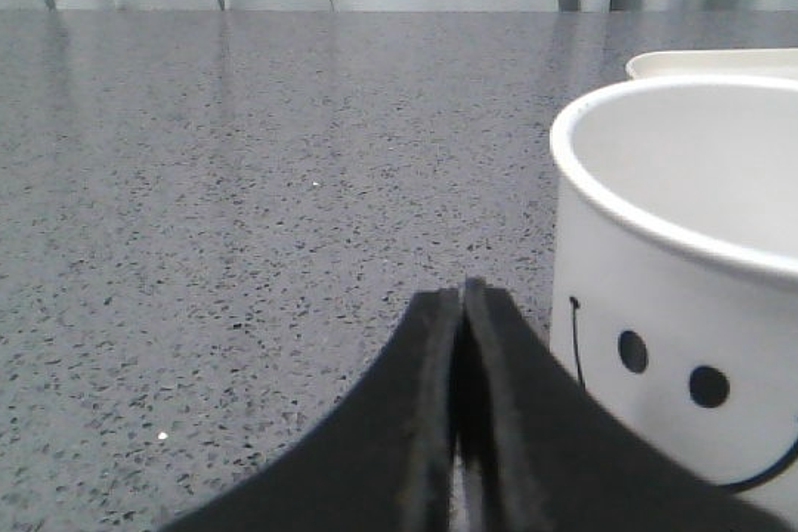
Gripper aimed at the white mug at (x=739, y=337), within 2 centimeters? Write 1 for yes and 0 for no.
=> 0
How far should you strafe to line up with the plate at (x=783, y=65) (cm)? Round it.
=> I'd say 20 centimeters right.
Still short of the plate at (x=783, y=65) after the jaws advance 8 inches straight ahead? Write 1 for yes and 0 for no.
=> 1
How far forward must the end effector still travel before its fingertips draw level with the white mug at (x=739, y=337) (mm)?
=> Still 7 millimeters.
